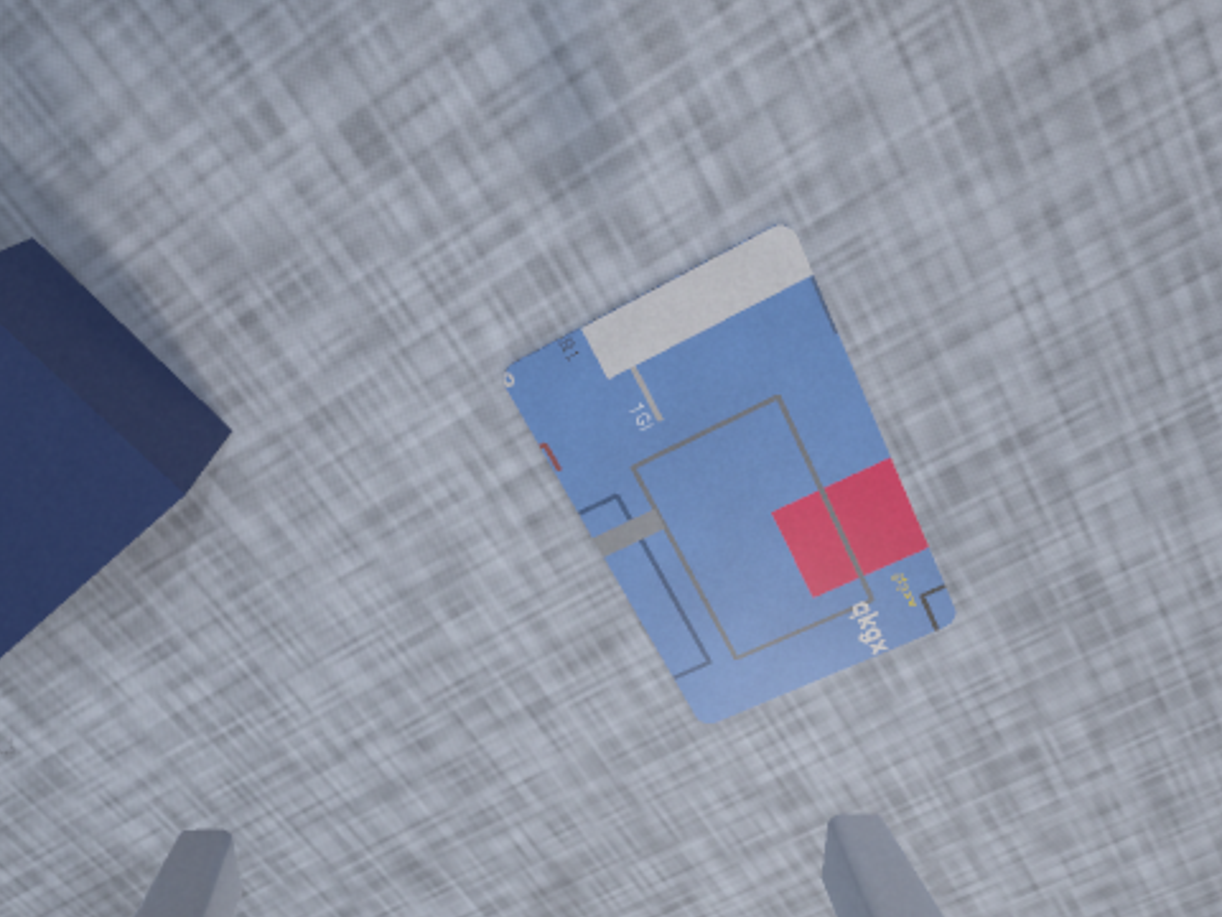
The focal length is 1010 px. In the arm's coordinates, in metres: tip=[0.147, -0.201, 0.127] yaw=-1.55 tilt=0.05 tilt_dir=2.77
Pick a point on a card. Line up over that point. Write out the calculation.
Card: at (737, 477)
Going straight down, the gripper lands at: (529, 565)
Error right in the image ~ 0.037 m
Error up in the image ~ 0.018 m
Image right, in the arm's axes = (cos(yaw), sin(yaw)) = (cos(-1.55), sin(-1.55)) = (0.021, -1.000)
Image up, in the arm's axes = (-sin(yaw), cos(yaw)) = (1.000, 0.021)
Move = error right * image right + error up * image up = 0.037 * (0.021, -1.000) + 0.018 * (1.000, 0.021) = (0.019, -0.037) m
New position = tip + move = (0.147, -0.201) + (0.019, -0.037) = (0.166, -0.238) m
Distance to move = sqrt(0.019**2 + (-0.037)**2) = 0.042 m
Lined up already (within 0.02 m)? 0.042 >= 0.02, so no
